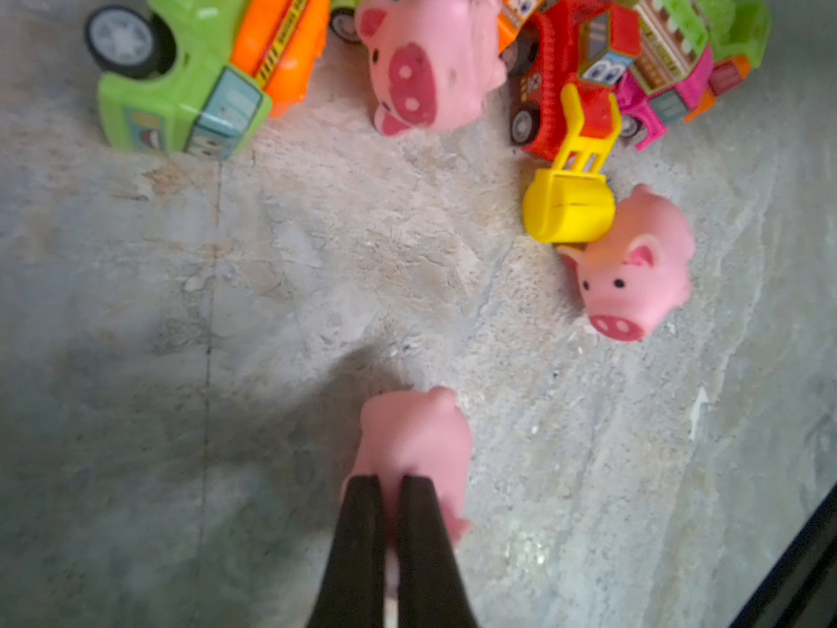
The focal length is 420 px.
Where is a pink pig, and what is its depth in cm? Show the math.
Position in the image: (632, 268)
Edge pixels: (584, 305), (688, 224)
Span in the image = sqrt((688 - 584)^2 + (305 - 224)^2) = 132 px
Physical span: about 4.0 cm
Distance from the camera = focal length * physical span / span in the image = 420 * 4.0 / 132 = 12.7 cm
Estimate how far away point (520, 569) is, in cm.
13.4
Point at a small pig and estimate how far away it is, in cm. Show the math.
Position in the image: (416, 439)
Edge pixels: (353, 464), (468, 466)
Span in the image = sqrt((468 - 353)^2 + (466 - 464)^2) = 115 px
Physical span: about 2.9 cm
Distance from the camera = focal length * physical span / span in the image = 420 * 2.9 / 115 = 10.6 cm
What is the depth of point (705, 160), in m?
0.190
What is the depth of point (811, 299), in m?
0.223
